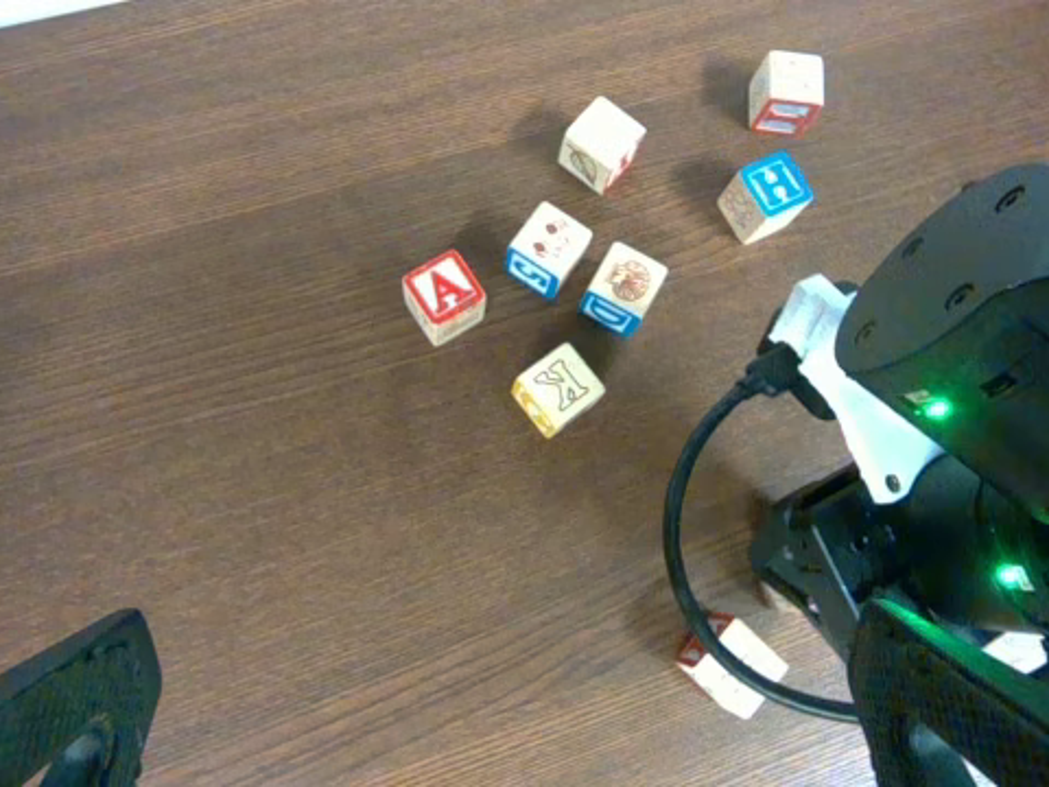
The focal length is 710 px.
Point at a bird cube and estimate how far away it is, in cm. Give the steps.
Position in the image: (606, 132)
Edge pixels: (576, 176), (624, 114)
Size in the image = √((624 − 576)² + (176 − 114)²) = 78 px
True size ≈ 4.0 cm
Distance from the camera = focal length × true size ÷ size in the image = 710 × 4.0 ÷ 78 = 36.4 cm
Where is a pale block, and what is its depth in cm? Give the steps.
Position in the image: (558, 390)
Edge pixels: (528, 412), (586, 366)
Size in the image = √((586 − 528)² + (412 − 366)²) = 74 px
True size ≈ 3.5 cm
Distance from the camera = focal length × true size ÷ size in the image = 710 × 3.5 ÷ 74 = 33.6 cm
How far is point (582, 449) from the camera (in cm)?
35.5
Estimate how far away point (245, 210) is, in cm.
37.4
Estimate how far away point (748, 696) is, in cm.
31.9
